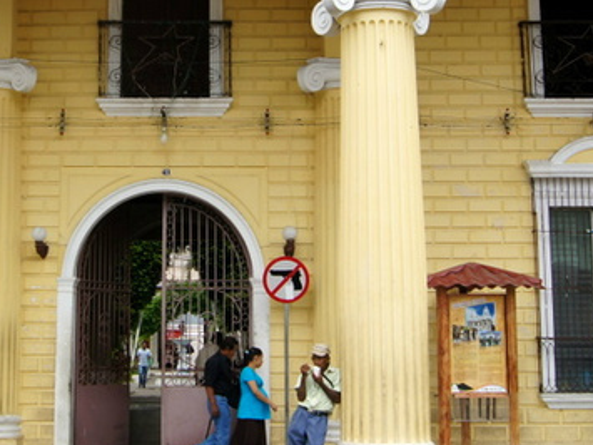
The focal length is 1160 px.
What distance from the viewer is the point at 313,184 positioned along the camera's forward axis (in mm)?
13280

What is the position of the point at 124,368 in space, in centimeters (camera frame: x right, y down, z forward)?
(-212, 179, 1431)

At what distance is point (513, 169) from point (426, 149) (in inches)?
39.6

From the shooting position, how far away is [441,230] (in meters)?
13.4

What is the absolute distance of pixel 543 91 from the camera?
44.6 ft

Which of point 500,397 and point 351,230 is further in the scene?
point 500,397

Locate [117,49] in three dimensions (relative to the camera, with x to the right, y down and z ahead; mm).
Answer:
(-2076, -2009, 13332)

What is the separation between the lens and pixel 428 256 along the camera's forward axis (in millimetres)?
13283

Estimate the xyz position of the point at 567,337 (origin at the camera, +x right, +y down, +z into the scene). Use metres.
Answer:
(2.96, 1.24, 13.36)

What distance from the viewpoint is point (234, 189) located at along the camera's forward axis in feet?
43.4

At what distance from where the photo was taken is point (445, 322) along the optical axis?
1170cm

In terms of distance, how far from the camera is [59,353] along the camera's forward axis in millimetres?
12995

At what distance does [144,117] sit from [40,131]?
1216 millimetres

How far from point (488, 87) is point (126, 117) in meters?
4.17

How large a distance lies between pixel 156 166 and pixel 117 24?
68.1 inches

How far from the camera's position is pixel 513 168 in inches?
531

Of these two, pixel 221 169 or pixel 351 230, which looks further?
pixel 221 169

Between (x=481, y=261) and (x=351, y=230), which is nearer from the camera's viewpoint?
(x=351, y=230)

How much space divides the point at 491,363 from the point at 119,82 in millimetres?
5142

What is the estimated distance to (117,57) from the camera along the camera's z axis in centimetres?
1332

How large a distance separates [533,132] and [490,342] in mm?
2719
